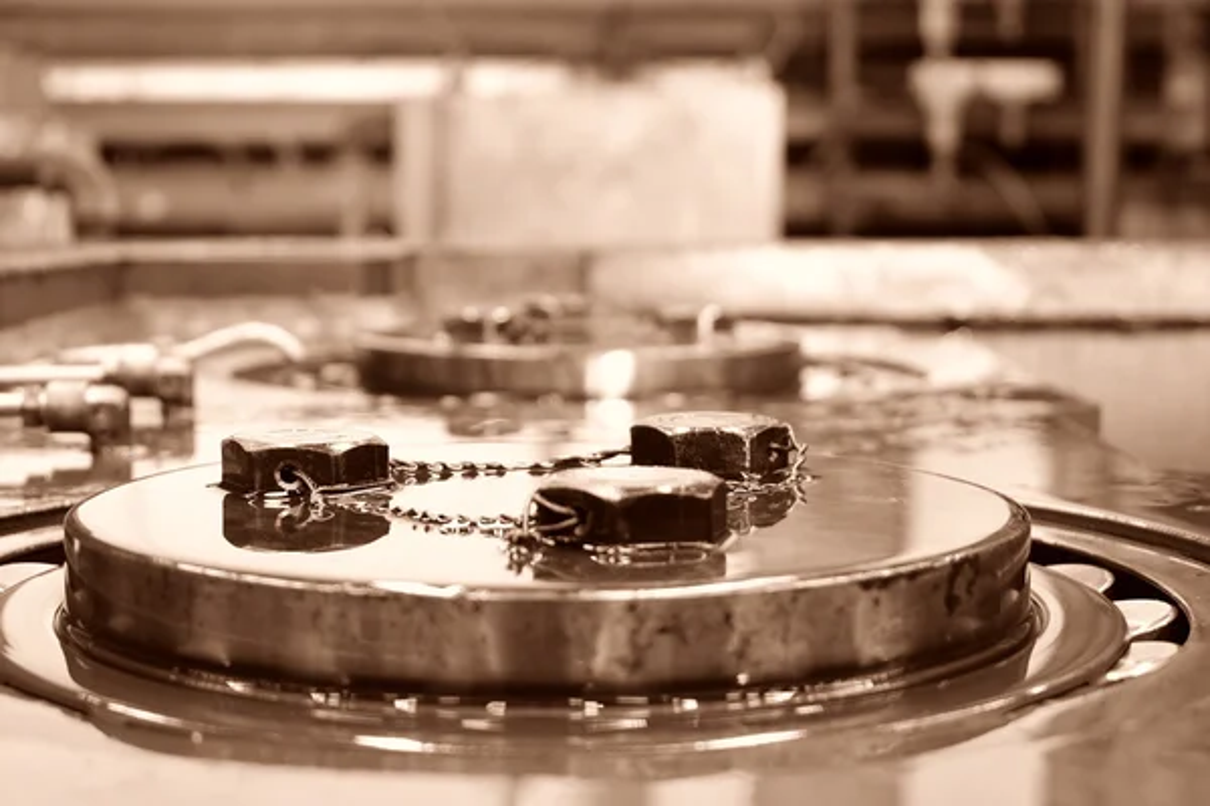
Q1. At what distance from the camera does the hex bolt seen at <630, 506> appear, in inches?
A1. 23.5in

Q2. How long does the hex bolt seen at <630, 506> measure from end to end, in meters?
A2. 0.044m

